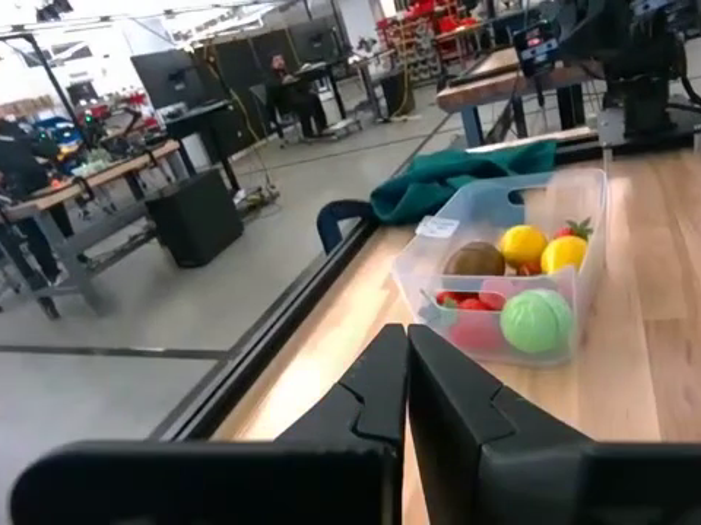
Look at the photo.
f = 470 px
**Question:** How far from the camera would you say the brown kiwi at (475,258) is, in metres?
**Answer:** around 0.411 m

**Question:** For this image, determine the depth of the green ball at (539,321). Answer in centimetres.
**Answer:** around 30.5 cm

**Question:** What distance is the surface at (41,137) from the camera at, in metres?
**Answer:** around 3.571 m

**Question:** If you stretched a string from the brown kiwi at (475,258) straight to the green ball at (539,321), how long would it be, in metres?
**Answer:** around 0.115 m

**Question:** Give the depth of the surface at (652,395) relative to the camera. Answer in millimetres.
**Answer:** around 280 mm

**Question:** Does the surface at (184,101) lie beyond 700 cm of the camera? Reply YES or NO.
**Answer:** NO

